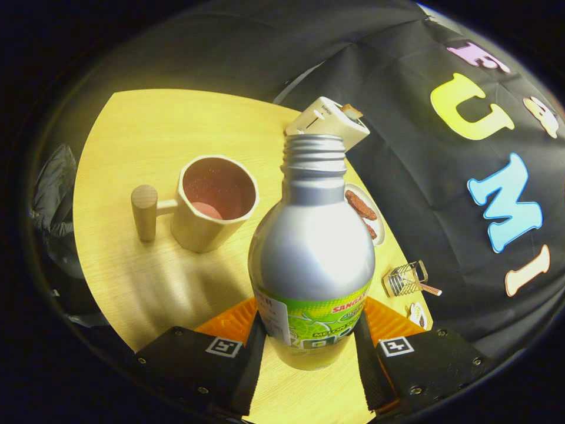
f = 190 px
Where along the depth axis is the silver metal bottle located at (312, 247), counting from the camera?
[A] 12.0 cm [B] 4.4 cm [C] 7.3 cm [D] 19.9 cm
C
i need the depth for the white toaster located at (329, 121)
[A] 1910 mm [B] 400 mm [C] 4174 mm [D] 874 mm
B
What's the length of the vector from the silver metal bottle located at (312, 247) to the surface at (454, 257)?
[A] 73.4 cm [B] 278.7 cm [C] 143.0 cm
A
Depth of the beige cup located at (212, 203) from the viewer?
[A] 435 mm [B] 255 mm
B
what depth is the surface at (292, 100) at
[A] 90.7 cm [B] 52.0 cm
A
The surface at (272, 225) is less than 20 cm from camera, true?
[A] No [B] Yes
B
